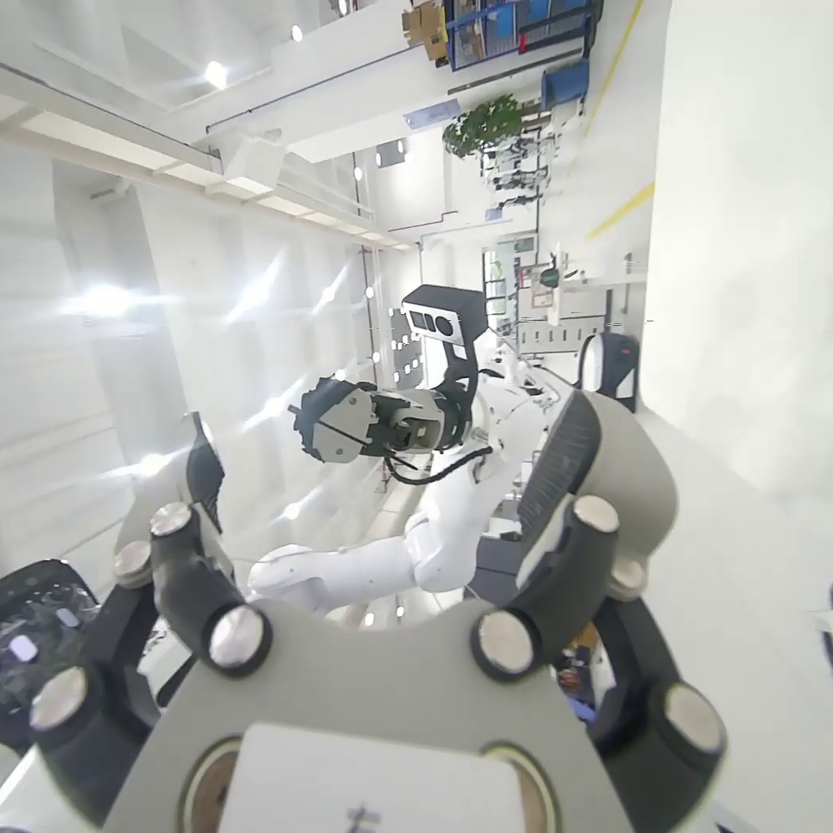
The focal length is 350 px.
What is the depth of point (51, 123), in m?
3.398
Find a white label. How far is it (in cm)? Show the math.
Location: (296, 779)
Opposite edges: (233, 778), (517, 778)
Size in pixels = 517 - 233 = 284 px
Physical size: about 3.4 cm
Depth = focal length * physical size / size in pixels = 350 * 3.4 / 284 = 4.2 cm
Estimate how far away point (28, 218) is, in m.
3.594
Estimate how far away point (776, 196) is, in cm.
29.0
